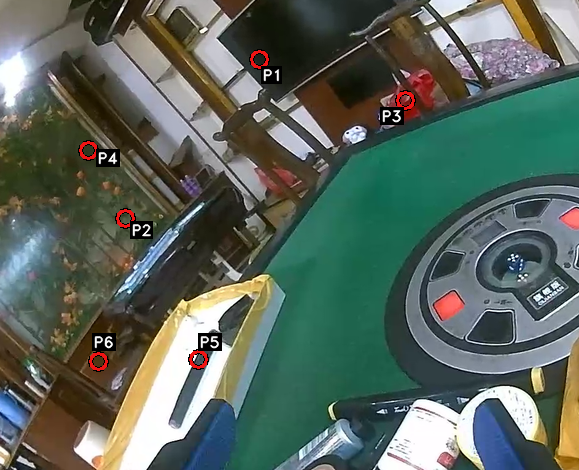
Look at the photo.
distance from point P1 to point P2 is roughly five feet
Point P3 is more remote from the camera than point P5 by five feet.
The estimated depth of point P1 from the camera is seven feet.
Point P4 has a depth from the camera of nine feet.
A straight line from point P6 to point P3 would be nine feet long.
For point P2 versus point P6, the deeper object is point P2.
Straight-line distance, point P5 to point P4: ten feet.
